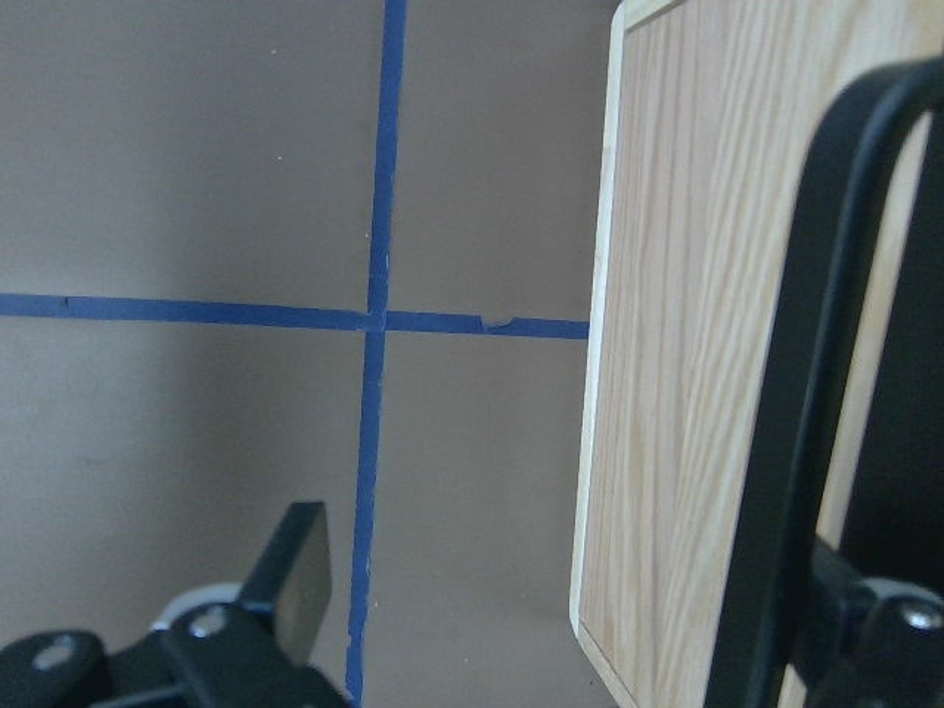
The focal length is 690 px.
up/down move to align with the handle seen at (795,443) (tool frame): 1.3 in up
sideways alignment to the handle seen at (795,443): 1.5 in right
